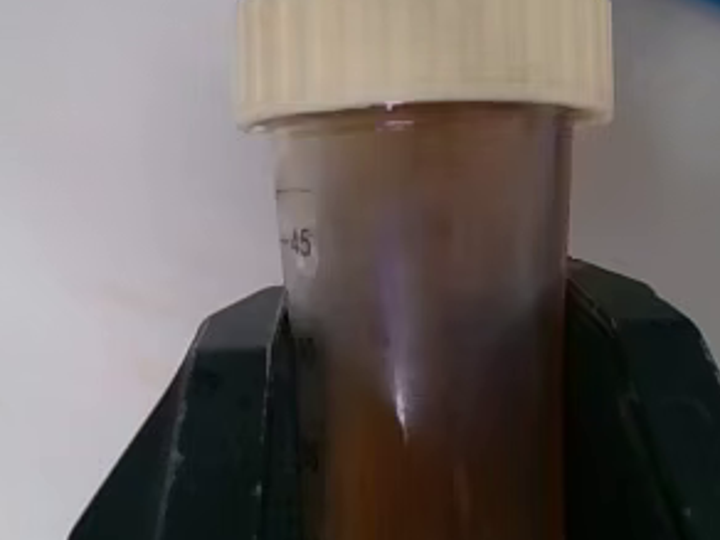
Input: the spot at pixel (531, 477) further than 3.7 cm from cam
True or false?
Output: true
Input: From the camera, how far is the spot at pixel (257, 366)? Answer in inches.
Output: 3.0 in
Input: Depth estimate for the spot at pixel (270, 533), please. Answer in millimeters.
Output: 65 mm
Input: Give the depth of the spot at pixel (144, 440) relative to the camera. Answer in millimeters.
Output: 69 mm
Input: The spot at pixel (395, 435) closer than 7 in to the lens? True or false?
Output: true
